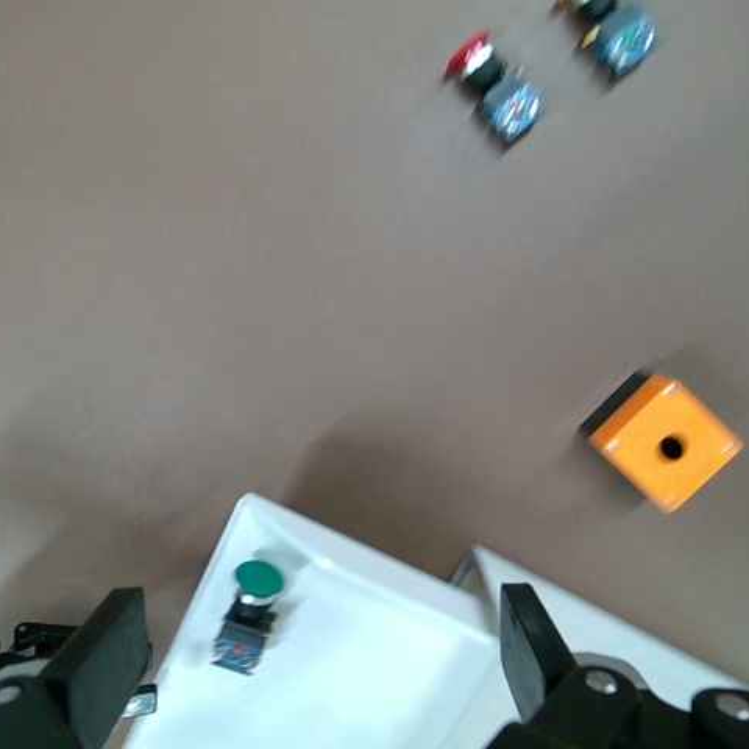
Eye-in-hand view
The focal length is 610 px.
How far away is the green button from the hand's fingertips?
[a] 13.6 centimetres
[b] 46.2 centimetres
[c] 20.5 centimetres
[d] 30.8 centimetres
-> d
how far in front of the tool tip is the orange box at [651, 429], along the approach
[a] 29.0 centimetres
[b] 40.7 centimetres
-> a
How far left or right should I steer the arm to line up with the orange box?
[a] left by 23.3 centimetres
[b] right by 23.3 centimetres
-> b
